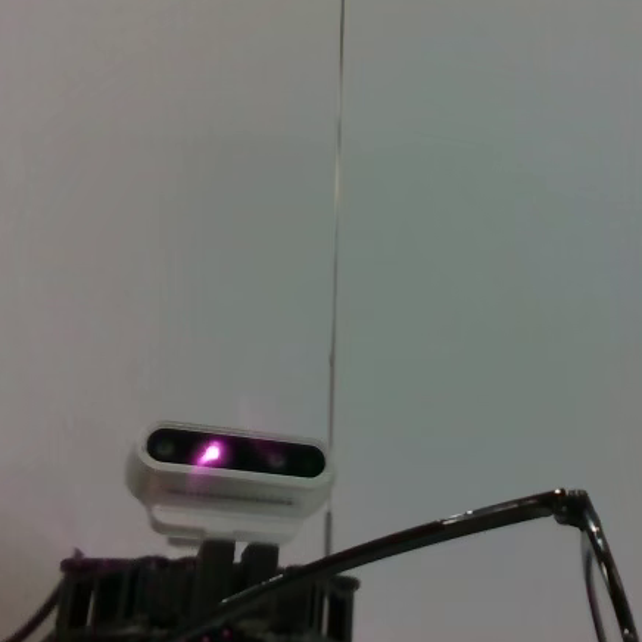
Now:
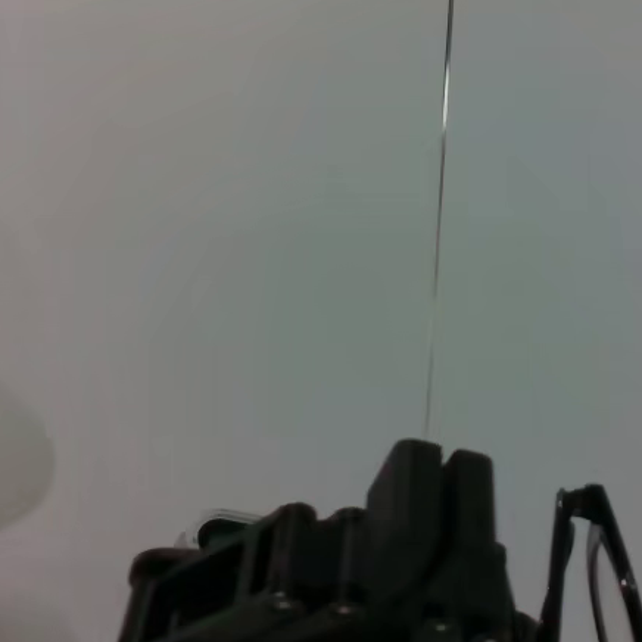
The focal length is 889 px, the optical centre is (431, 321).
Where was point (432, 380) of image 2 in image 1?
[344, 282]
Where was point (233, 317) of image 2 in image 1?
[155, 226]
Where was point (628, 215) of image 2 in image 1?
[520, 128]
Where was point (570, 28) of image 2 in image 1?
out of view
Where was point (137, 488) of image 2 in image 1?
[75, 384]
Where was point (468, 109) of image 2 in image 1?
[373, 24]
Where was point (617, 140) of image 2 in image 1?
[512, 56]
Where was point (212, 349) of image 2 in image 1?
[137, 257]
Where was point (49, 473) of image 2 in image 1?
out of view
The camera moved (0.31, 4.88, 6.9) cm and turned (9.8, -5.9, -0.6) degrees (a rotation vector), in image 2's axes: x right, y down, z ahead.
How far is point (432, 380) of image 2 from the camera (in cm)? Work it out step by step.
Match in image 1: (344, 282)
Lens distortion: small
Corrected for the turn = (344, 282) rotated by (-9.8, 5.9, 0.6) degrees = (435, 434)
Parallax in y = 434 − 380 = 54 px
Pixels from centre = 434 − 321 = 113 px
Depth = (focal length × move down − pixels from centre × move ahead) ÷ parallax = (889 × 4.88 − 113 × 6.9) ÷ 54 = (4338.32 − 779.7) ÷ 54 = 3558.62 ÷ 54 = 65.9 cm
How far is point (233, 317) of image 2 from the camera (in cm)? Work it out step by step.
Match in image 1: (155, 226)
Lens distortion: small
Corrected for the turn = (155, 226) rotated by (-9.8, 5.9, 0.6) degrees = (254, 377)
Parallax in y = 377 − 317 = 60 px
Pixels from centre = 377 − 321 = 56 px
Depth = (focal length × move down − pixels from centre × move ahead) ÷ parallax = (889 × 4.88 − 56 × 6.9) ÷ 60 = (4338.32 − 386.4) ÷ 60 = 3951.92 ÷ 60 = 65.9 cm
